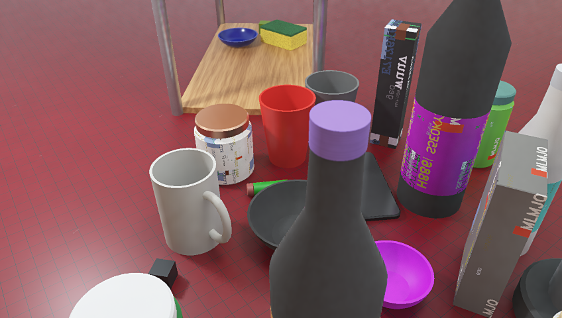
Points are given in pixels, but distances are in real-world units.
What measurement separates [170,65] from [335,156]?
60.2cm

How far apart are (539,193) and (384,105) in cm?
33.9

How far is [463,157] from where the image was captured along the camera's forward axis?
20.53 inches

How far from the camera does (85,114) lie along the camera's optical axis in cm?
81.2

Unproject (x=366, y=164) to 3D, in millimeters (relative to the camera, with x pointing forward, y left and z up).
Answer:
(664, -131, -9)

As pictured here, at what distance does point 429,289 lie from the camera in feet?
1.47

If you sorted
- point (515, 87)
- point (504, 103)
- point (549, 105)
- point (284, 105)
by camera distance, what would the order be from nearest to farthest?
point (549, 105)
point (504, 103)
point (284, 105)
point (515, 87)

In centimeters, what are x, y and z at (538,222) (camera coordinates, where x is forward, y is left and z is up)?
(49.5, -29.5, -7.3)

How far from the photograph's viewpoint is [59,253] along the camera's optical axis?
1.763 ft

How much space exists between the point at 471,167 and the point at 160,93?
0.60 m

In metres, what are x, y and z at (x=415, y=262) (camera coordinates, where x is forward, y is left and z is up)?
(0.493, -0.153, -0.118)

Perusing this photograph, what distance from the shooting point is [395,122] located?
0.68 meters

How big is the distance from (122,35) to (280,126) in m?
0.73

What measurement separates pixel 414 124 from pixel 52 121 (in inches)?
25.24

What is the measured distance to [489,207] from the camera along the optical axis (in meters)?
0.39

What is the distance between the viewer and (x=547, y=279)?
455mm

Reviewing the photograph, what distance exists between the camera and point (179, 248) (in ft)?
1.73

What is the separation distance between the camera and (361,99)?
33.38 inches

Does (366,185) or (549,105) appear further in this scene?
(366,185)

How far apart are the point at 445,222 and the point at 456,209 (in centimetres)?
2.7

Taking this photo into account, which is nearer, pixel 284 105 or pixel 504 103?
pixel 504 103

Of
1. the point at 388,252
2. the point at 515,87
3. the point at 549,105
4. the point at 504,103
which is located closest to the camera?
the point at 549,105
